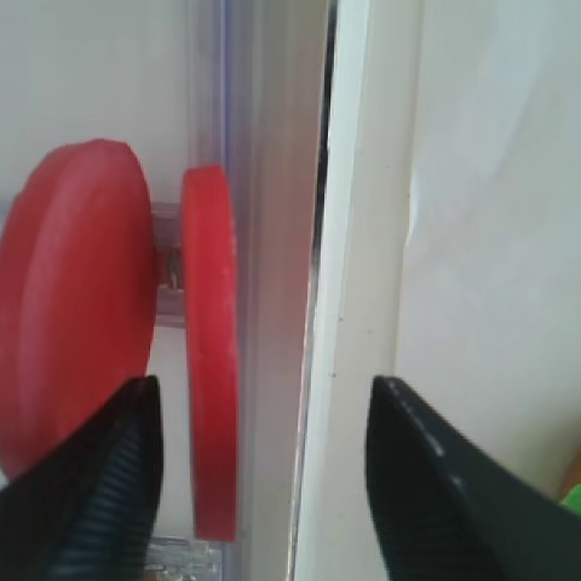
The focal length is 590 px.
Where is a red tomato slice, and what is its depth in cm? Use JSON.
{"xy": [206, 208], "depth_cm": 10.7}
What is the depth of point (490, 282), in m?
0.17
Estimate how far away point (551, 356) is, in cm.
18.0
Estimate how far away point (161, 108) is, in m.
0.16
